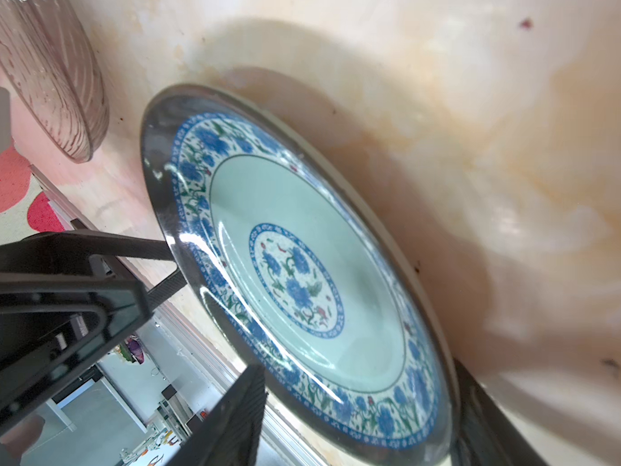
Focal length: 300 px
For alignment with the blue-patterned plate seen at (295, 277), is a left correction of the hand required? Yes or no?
Yes.
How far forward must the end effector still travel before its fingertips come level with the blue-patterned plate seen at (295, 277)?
3.6 centimeters from the fingertips.
